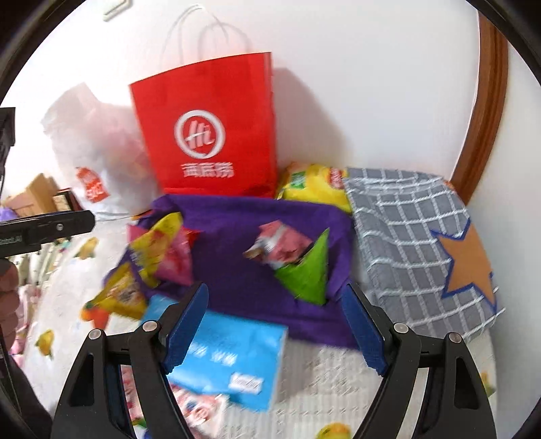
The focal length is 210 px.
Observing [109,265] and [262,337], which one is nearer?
[262,337]

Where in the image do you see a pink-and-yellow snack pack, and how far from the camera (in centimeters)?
(162, 250), 25.0 centimeters

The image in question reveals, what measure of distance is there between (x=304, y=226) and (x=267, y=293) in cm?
12.9

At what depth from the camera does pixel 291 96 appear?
327 mm

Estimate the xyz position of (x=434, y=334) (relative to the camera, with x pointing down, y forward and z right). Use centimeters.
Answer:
(12.9, 17.5, 19.8)

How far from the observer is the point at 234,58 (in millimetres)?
193

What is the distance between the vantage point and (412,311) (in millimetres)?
199

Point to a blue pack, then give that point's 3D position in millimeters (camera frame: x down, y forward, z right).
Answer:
[230,355], at (111, 159, -39)

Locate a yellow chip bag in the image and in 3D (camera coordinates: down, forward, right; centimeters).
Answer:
(314, 186), at (-7.8, 36.3, 7.2)

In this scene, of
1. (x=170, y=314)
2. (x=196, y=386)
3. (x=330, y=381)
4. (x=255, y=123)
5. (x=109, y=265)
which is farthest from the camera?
(x=109, y=265)

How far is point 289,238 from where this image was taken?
0.28 metres

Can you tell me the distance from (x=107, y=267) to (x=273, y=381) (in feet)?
1.15

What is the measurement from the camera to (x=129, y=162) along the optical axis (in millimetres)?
322

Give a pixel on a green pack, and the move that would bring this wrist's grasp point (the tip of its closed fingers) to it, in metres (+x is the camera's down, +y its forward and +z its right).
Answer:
(306, 274), offset (0.014, 0.106, 0.036)

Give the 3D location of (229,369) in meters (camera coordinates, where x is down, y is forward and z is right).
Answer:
(0.122, 0.149, -0.039)

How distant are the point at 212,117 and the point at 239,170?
3.88 inches

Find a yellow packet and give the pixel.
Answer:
(118, 297)

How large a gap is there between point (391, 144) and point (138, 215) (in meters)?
0.57

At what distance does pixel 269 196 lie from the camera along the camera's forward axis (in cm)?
36.0

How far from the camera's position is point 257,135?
27.6 centimetres

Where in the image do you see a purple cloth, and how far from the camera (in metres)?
(237, 223), 0.353 metres

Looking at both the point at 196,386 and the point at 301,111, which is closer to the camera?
the point at 196,386

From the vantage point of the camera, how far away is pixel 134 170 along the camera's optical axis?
336mm
